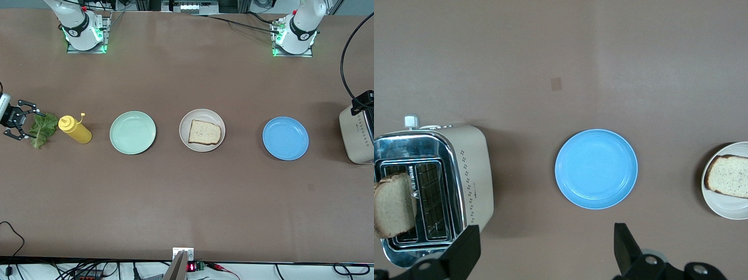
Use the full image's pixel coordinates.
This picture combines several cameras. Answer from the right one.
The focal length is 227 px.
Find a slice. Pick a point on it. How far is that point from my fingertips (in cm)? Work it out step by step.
Where the fingertips would meet: pixel (548, 227), depth ~ 16.4 cm
Slice: pixel (395, 204), depth ~ 37.3 cm
Ahead = object depth - fingertip depth = 37.3 - 16.4 = 20.9 cm
Right of the fingertips ~ -26.9 cm
Down from the fingertips ~ 4.1 cm
Distance = sqrt(ahead**2 + right**2 + down**2) = sqrt(20.9**2 + (-26.9)**2 + 4.1**2) = 34.3 cm
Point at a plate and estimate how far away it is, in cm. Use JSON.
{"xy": [723, 209], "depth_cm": 57.1}
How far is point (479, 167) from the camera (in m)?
0.477
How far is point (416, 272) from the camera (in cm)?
9.9
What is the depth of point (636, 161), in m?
0.542
